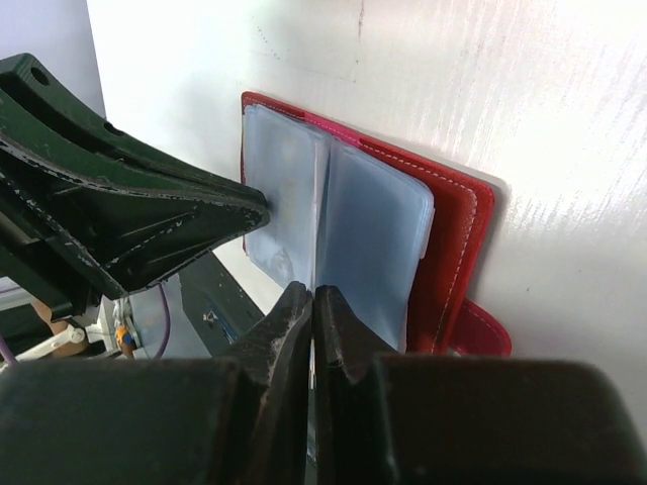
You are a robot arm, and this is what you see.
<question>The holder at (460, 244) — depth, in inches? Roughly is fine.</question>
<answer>The holder at (460, 244) sits about 5 inches away.</answer>
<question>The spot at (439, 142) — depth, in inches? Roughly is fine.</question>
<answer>The spot at (439, 142) sits about 5 inches away.</answer>
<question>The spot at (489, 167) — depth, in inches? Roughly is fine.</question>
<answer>The spot at (489, 167) sits about 5 inches away.</answer>
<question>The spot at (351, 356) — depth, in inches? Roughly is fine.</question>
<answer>The spot at (351, 356) sits about 3 inches away.</answer>
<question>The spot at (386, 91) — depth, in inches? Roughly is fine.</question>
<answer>The spot at (386, 91) sits about 6 inches away.</answer>
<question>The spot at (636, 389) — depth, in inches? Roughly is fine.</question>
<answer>The spot at (636, 389) sits about 4 inches away.</answer>
